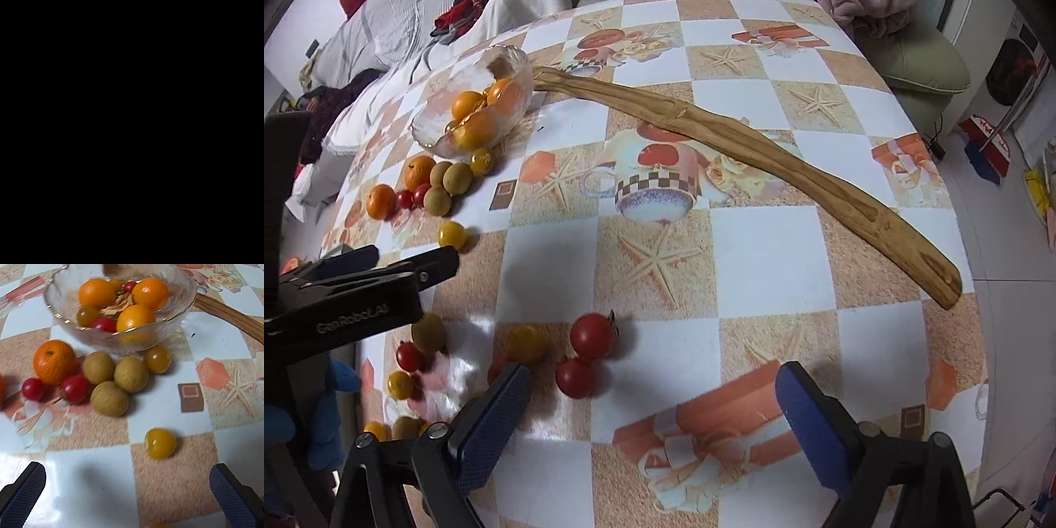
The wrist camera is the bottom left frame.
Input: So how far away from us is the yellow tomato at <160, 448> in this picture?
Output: Approx. 12.6 centimetres.
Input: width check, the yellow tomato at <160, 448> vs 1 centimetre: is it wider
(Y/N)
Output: Y.
